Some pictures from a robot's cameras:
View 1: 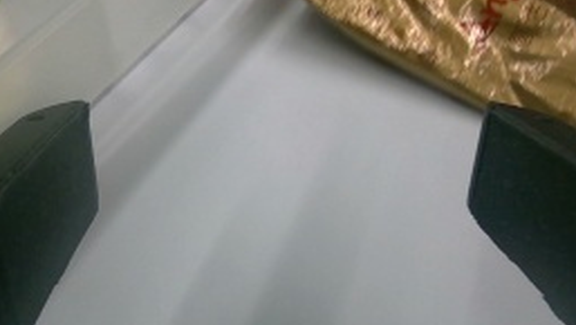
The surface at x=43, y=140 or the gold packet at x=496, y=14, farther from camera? The gold packet at x=496, y=14.
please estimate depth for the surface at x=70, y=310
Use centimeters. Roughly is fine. 13 centimeters.
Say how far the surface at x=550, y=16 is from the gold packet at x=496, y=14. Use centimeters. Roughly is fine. 2 centimeters.
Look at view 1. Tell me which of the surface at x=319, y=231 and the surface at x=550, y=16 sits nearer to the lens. The surface at x=319, y=231.
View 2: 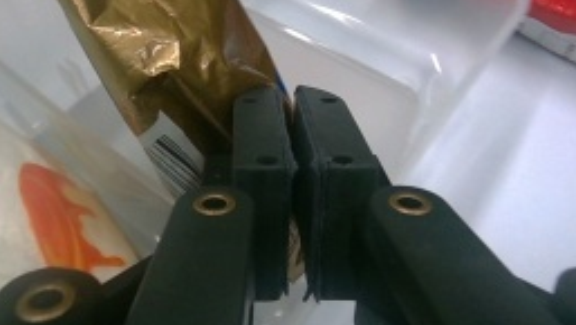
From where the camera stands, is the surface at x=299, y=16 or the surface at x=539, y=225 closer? The surface at x=539, y=225.
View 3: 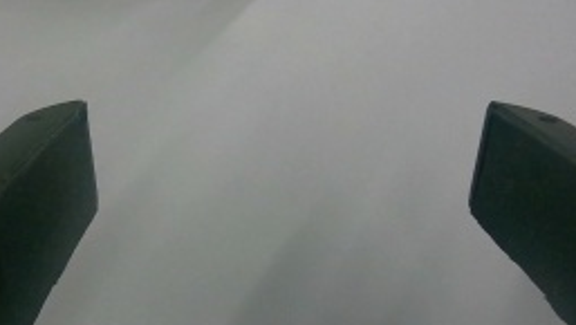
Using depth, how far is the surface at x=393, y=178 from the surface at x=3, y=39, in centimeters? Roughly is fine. 18 centimeters.
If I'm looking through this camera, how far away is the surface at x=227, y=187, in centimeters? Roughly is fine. 15 centimeters.
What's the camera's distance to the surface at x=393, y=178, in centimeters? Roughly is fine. 15 centimeters.
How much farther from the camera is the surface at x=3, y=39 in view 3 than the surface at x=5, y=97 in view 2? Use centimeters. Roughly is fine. 3 centimeters.
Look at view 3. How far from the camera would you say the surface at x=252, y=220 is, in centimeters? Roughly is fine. 15 centimeters.
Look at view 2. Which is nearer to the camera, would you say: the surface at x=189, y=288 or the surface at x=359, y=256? The surface at x=189, y=288.
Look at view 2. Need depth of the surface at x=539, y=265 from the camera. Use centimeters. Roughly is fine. 17 centimeters.
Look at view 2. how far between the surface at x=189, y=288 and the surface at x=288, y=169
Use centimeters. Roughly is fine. 3 centimeters.
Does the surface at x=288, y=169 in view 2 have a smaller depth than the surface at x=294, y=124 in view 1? Yes.
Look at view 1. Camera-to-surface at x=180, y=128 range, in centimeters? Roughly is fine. 17 centimeters.
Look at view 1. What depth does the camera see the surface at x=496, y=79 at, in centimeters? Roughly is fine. 19 centimeters.
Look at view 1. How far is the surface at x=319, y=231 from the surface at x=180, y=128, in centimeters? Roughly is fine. 6 centimeters.
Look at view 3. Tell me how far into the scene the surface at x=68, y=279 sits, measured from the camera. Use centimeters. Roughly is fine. 14 centimeters.
